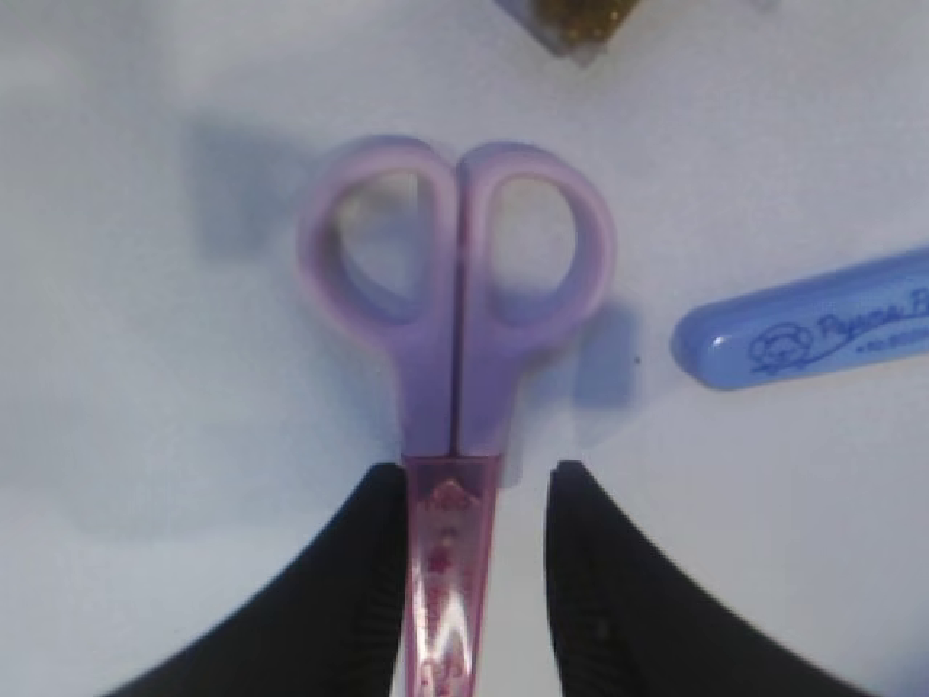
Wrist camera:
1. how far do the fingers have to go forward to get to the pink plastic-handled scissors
About 16 mm along the axis.
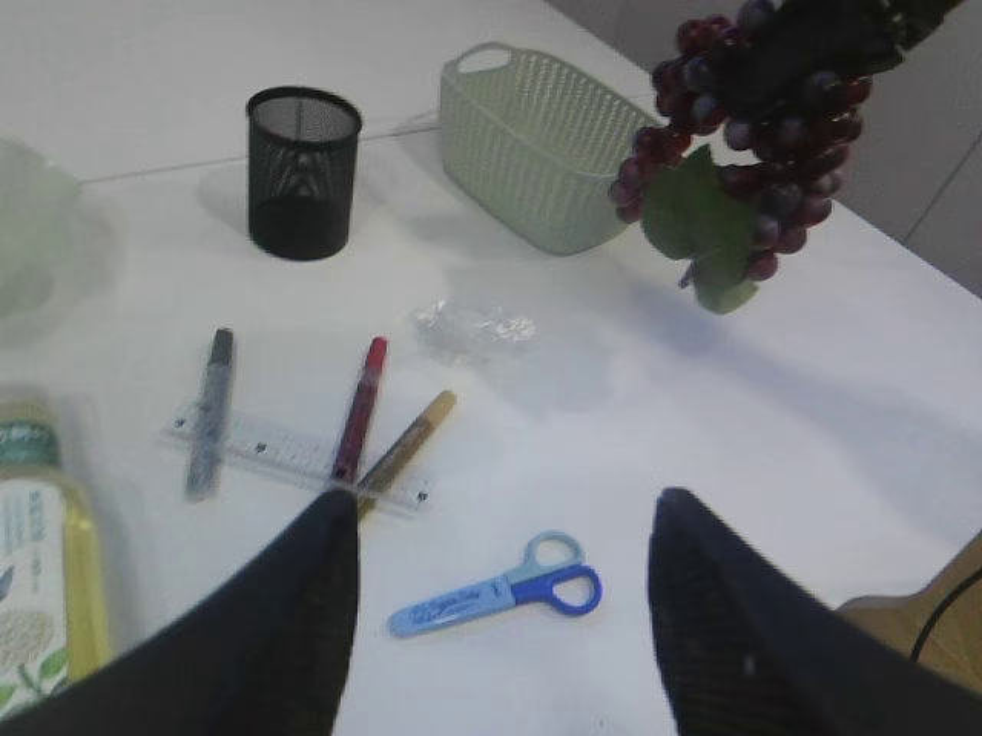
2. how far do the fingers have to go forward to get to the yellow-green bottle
About 155 mm along the axis.
